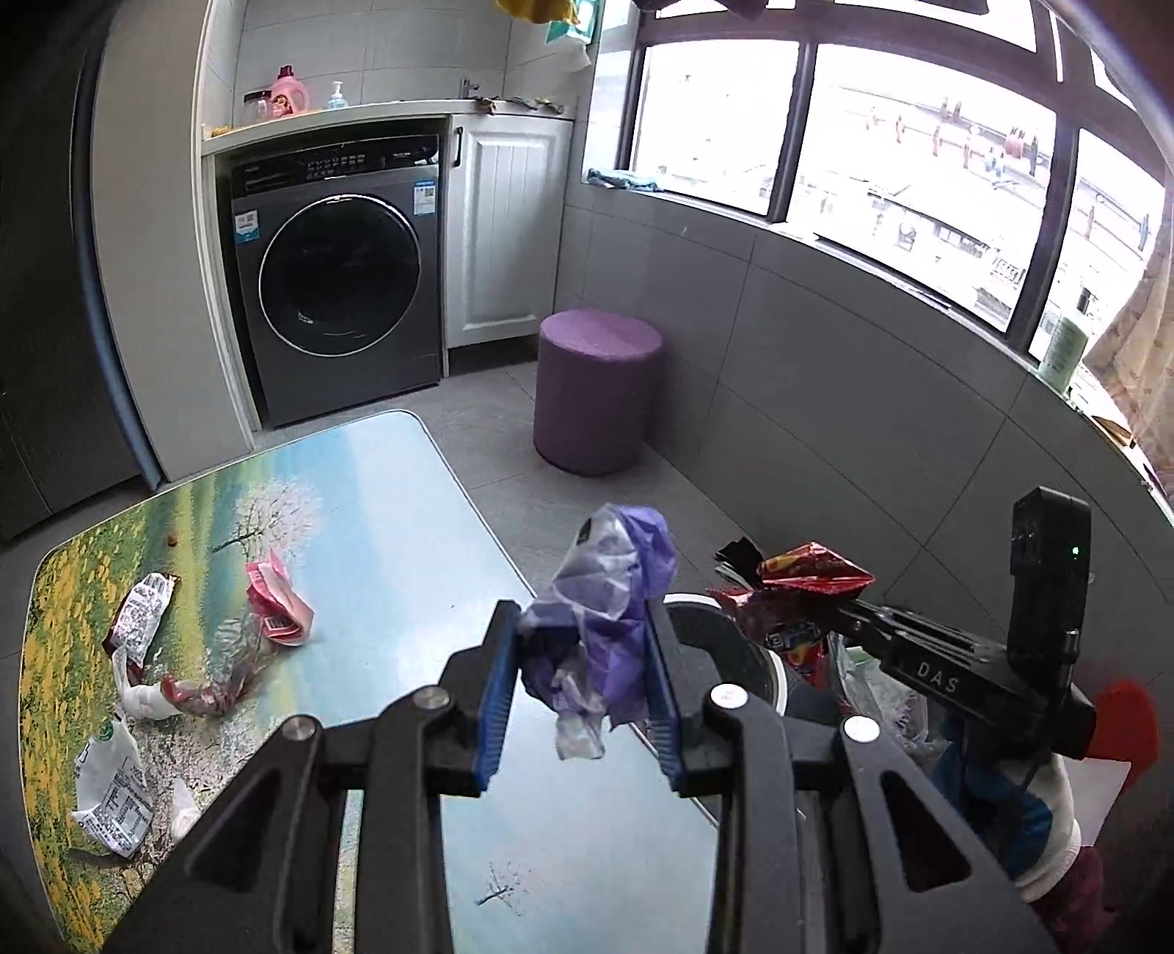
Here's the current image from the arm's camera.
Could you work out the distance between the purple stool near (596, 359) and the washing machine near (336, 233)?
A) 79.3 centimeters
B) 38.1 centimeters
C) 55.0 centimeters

A) 79.3 centimeters

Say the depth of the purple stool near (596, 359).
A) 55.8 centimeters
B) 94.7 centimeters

B) 94.7 centimeters

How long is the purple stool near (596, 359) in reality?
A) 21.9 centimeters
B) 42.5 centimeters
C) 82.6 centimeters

B) 42.5 centimeters

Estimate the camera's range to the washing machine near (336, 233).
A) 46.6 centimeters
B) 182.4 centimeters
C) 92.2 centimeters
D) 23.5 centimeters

C) 92.2 centimeters

